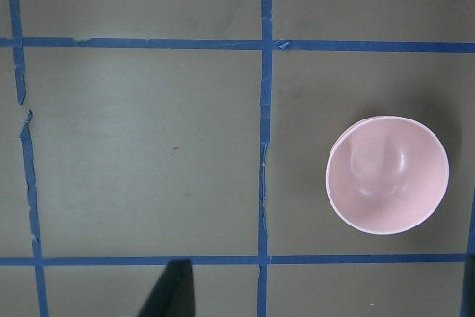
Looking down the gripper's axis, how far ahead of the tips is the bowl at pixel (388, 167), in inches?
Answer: 12.4 inches
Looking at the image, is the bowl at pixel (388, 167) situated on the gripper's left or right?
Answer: right
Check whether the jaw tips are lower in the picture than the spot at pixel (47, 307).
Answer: no
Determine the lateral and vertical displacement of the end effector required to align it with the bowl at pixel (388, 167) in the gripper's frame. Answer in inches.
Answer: right by 3.4 inches, down by 1.6 inches
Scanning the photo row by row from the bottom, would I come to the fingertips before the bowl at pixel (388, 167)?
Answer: yes
